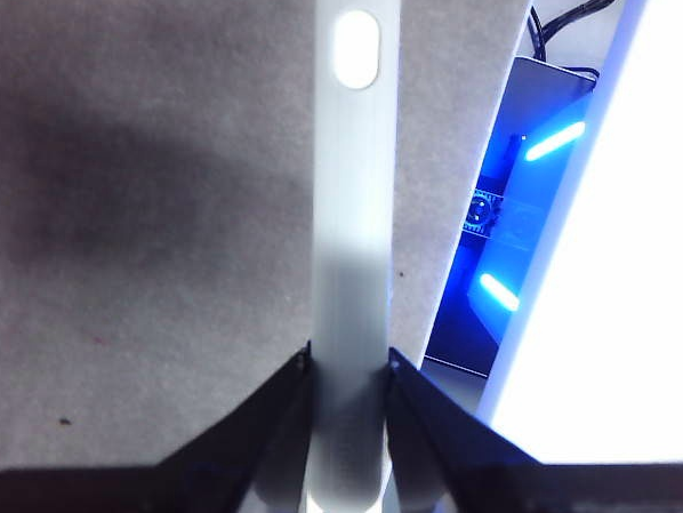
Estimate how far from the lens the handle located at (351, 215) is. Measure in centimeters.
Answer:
10.8 centimeters.
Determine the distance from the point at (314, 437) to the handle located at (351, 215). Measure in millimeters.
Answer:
51 millimeters.
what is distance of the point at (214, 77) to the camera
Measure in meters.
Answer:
0.230 meters.
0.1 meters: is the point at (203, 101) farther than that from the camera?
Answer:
Yep.
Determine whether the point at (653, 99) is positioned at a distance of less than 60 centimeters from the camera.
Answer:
Yep.
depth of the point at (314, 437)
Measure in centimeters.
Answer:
11.8 centimeters.
